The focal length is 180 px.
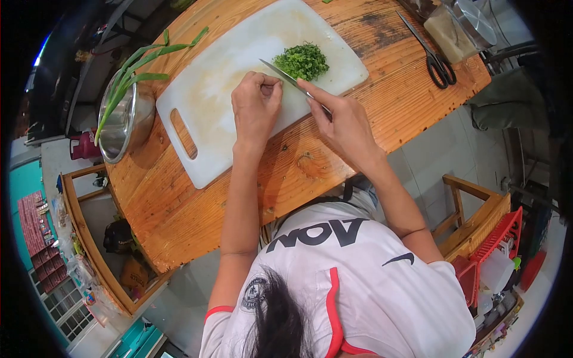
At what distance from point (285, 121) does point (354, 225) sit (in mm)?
198

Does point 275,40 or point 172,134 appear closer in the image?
point 275,40

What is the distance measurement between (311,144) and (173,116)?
0.302 metres

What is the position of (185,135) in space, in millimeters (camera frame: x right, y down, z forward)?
(-221, -93, 331)

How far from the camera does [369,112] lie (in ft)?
0.914

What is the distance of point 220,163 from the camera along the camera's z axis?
0.324m

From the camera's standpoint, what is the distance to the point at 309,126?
30.1cm

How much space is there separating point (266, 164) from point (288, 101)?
0.115 meters

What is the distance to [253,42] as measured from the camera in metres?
0.268

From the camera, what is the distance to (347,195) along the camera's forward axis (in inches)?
15.20

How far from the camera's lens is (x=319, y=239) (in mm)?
236

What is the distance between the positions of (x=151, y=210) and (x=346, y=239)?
18.71 inches

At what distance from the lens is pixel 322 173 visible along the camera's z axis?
12.33 inches

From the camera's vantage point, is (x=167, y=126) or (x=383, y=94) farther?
(x=167, y=126)

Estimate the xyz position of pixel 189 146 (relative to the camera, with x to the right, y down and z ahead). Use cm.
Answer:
(-21.2, -7.0, 33.7)

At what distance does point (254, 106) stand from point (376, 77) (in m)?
0.218

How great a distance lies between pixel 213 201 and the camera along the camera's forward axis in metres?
0.354

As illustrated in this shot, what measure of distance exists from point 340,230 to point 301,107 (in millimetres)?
205

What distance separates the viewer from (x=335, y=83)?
266mm

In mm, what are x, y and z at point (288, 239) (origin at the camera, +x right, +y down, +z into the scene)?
(-3, 84, 249)

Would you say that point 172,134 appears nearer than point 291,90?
No
